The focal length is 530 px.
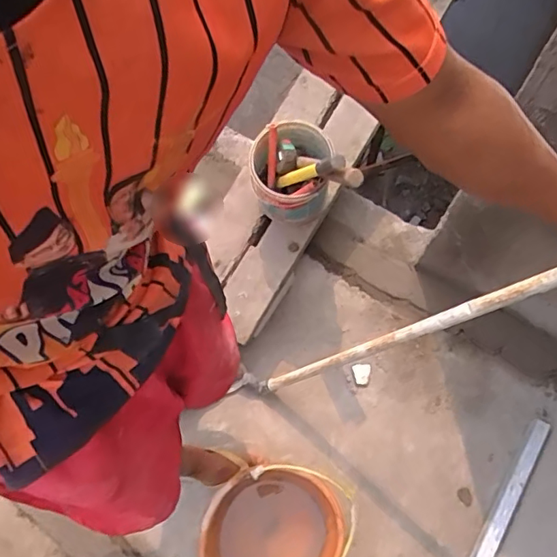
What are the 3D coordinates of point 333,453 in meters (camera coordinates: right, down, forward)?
(0.137, 0.432, 1.302)

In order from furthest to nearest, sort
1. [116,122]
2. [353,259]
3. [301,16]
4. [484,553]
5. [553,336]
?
[353,259] → [553,336] → [484,553] → [301,16] → [116,122]

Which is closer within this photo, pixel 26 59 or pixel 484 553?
pixel 26 59

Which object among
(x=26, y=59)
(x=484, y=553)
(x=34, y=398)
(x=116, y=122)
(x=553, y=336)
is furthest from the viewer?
(x=553, y=336)

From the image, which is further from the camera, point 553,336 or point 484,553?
point 553,336

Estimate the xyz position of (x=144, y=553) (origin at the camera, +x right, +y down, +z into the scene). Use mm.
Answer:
(-308, 632, 1211)

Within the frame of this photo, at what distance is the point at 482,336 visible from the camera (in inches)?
53.45

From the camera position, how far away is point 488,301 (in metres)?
0.81

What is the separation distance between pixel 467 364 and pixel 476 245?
32.8 cm

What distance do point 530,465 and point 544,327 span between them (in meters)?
0.34

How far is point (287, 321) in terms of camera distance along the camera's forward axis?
1.40 metres

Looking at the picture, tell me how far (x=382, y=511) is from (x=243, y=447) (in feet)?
1.18

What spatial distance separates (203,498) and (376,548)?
1.393ft

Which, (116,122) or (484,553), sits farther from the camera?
(484,553)

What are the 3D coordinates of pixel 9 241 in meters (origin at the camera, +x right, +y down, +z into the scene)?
(-0.130, -0.018, 0.255)

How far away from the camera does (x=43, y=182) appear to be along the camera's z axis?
0.25m

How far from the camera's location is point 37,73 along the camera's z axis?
0.20 metres

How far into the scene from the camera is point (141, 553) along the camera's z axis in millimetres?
1209

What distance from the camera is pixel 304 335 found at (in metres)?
1.38

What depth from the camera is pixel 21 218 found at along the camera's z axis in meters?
0.25

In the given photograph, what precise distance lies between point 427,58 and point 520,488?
44.42 inches

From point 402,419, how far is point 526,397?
0.995ft

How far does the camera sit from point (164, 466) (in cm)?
79.3
